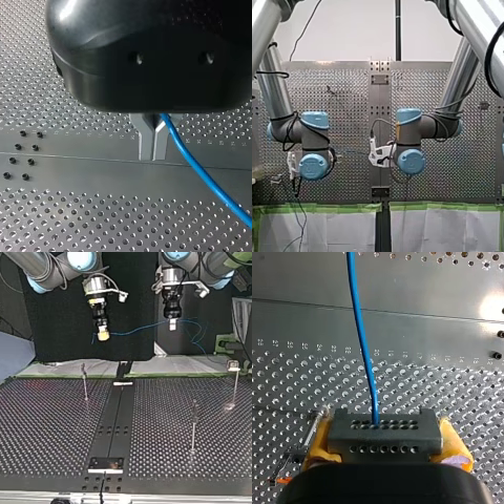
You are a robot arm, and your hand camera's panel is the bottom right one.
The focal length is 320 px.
Seen from the camera, of the point at (295,264) and the point at (489,469) the further one is the point at (489,469).
The point at (420,375) appears at a camera distance of 449 millimeters.
The camera is separated from the point at (487,336) by 434 millimeters.
From where the picture was taken, the point at (383,312) is about 425 millimeters away.
The camera is separated from the point at (300,280) by 413 millimeters.
